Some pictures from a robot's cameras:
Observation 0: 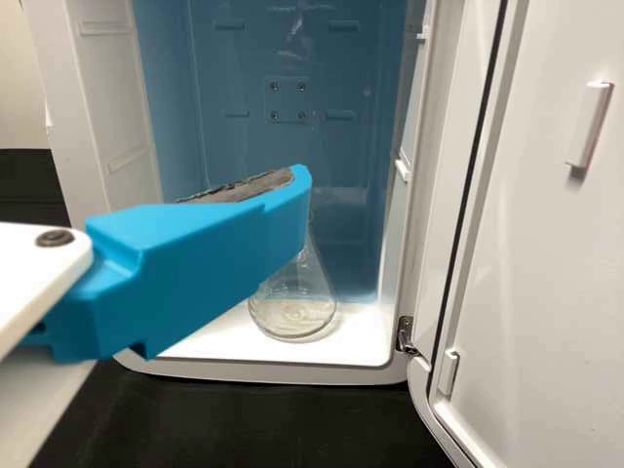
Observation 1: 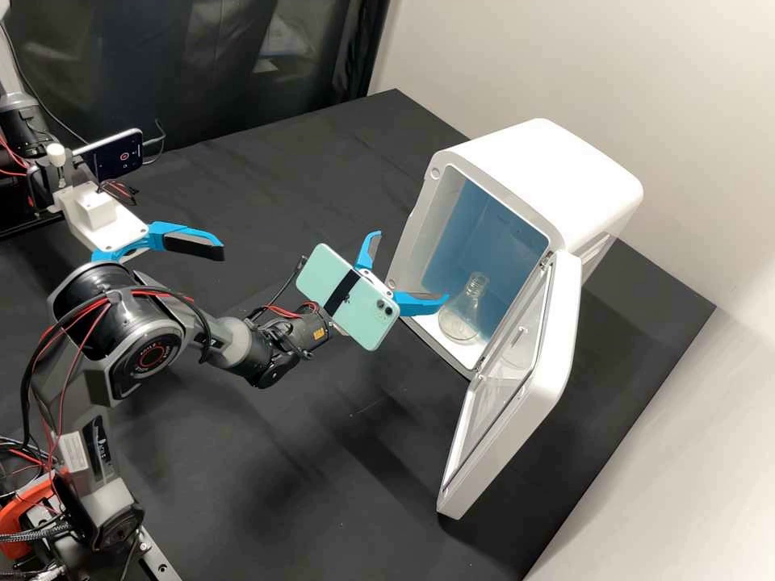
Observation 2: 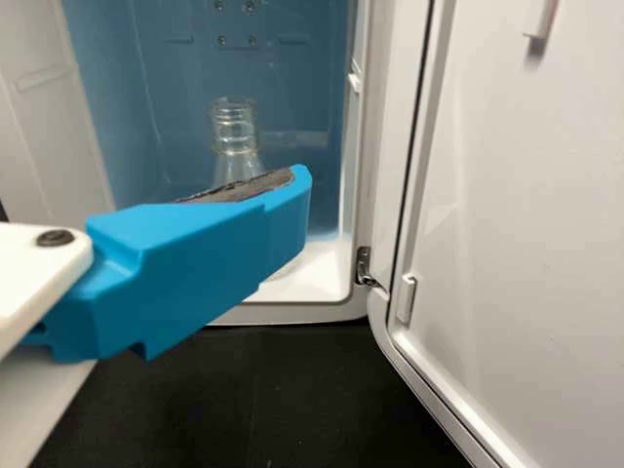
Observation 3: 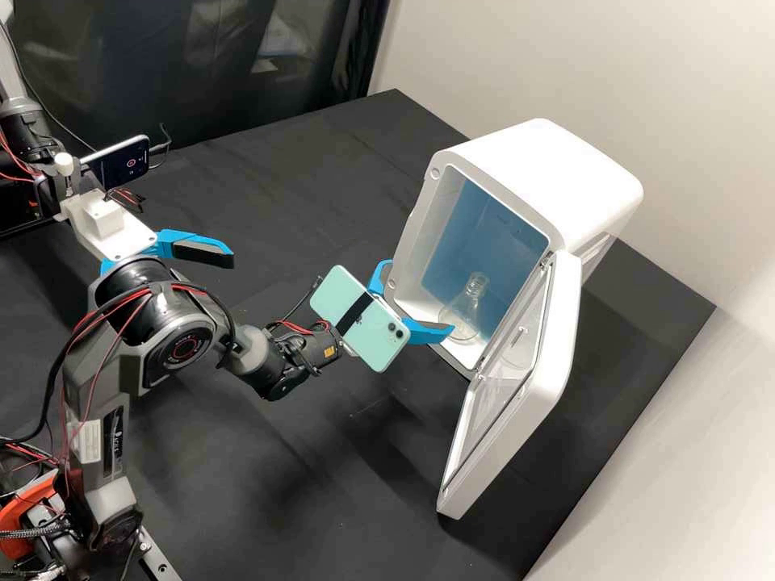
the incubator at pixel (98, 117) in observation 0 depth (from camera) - 0.28 m
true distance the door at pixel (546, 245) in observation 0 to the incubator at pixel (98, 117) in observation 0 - 0.28 m
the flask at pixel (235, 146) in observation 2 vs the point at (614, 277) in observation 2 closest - The point at (614, 277) in observation 2
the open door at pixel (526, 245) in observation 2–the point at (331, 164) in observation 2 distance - 0.32 m
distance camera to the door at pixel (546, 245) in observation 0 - 0.21 m
